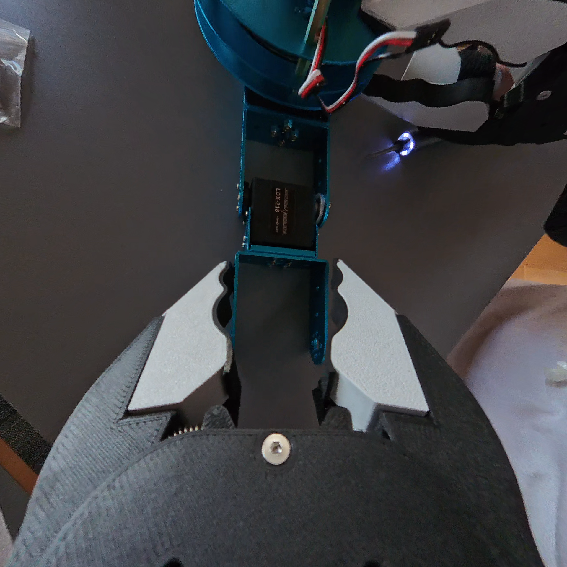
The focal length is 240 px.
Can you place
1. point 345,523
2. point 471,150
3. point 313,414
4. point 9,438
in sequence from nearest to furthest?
1. point 345,523
2. point 313,414
3. point 471,150
4. point 9,438

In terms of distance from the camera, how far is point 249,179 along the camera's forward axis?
0.164 meters

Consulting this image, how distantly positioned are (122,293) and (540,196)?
1.213 ft

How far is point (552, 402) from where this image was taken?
0.491 ft

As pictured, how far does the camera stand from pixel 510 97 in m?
0.150

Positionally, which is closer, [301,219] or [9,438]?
[301,219]

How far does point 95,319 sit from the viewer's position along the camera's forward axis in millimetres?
134

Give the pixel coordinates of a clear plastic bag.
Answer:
(12, 76)

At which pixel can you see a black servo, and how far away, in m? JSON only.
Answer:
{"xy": [280, 214], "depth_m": 0.142}

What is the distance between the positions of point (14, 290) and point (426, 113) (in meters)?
0.275

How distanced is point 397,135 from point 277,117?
0.113 meters

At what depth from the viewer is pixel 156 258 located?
14.5cm

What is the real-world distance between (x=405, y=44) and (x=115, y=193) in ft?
0.577

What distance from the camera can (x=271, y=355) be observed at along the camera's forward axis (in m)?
0.155

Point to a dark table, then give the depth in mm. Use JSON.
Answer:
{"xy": [107, 214], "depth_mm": 141}

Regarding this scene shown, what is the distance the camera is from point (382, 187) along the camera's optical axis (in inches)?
7.50

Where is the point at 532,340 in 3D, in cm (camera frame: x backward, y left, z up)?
(-18.0, -18.8, -4.3)

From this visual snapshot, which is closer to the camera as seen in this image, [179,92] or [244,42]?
[244,42]

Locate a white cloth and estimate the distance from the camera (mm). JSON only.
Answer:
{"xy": [521, 399], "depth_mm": 162}

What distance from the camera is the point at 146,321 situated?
14.0 cm

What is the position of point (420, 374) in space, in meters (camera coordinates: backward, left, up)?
(-0.069, -0.040, -0.027)
